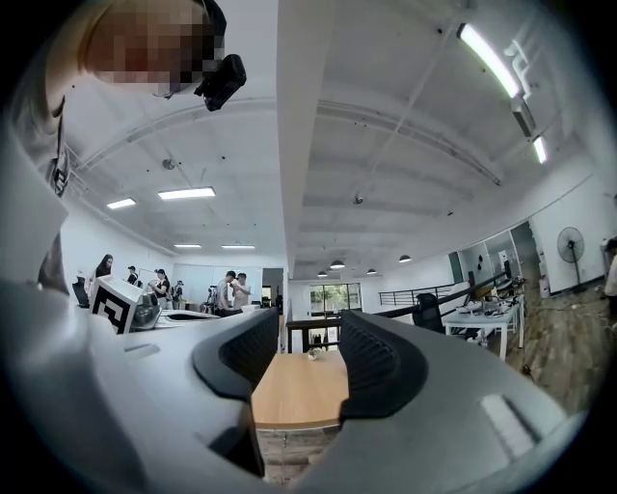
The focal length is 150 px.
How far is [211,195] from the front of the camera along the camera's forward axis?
7.109 ft

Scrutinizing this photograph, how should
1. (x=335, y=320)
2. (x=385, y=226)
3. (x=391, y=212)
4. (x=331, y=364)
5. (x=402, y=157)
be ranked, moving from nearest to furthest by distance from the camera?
(x=331, y=364)
(x=335, y=320)
(x=402, y=157)
(x=391, y=212)
(x=385, y=226)

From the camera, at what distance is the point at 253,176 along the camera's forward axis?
2980mm

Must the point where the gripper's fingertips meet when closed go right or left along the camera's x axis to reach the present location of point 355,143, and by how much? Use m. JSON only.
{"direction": "right", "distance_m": 0.823}

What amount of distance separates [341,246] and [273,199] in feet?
12.660

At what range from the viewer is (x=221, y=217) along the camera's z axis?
4492mm

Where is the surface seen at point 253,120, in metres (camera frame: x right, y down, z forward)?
(-0.882, -1.914, 1.805)

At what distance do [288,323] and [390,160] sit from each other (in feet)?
11.017

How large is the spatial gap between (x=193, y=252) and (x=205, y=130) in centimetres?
554.6

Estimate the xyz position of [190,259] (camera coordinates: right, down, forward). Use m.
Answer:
(-5.217, 0.730, 5.348)

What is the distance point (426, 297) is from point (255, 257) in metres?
5.879

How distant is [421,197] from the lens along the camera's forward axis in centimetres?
364.3

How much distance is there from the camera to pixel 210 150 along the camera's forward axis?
219.0 centimetres

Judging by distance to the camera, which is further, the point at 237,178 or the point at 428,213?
the point at 428,213

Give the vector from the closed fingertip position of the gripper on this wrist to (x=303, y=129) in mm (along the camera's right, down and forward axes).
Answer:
(-32, -756, 673)

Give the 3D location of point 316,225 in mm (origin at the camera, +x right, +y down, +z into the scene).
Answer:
(262, -620, 5233)

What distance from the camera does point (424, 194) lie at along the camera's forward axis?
3504 mm

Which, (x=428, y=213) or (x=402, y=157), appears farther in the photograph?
(x=428, y=213)

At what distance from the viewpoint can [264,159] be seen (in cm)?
259.9

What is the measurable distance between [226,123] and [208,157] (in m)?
0.901

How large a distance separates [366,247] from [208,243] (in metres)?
7.345

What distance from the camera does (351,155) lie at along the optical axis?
8.286ft

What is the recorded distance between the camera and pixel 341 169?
2.812 m

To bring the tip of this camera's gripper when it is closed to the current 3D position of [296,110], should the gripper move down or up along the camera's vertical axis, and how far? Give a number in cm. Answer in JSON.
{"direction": "up", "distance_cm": 79.7}

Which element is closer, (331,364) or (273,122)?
(331,364)

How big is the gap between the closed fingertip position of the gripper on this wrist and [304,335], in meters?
1.426

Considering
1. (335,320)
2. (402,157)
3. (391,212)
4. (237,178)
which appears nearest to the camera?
(335,320)
